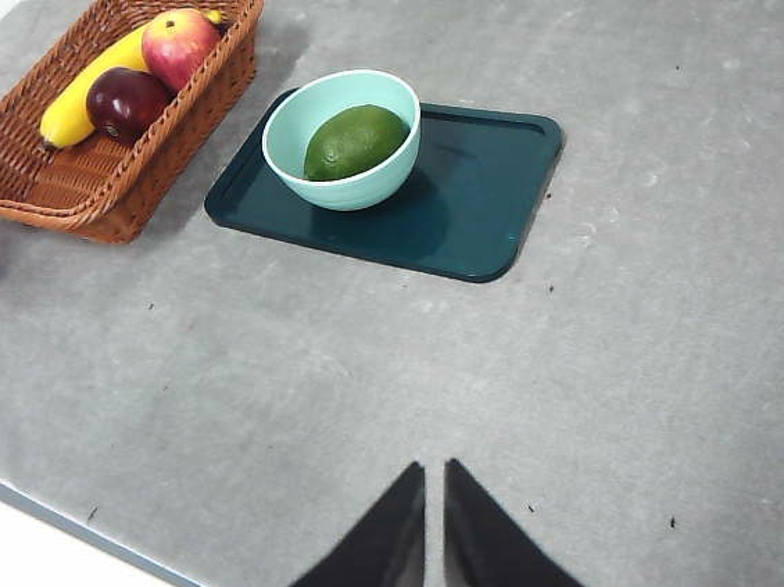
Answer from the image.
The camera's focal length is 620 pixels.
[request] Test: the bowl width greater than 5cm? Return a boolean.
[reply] True
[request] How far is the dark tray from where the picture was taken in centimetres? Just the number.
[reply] 46.7
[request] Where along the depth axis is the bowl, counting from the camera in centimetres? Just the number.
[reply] 48.5
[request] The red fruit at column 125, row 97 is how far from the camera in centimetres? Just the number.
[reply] 52.5
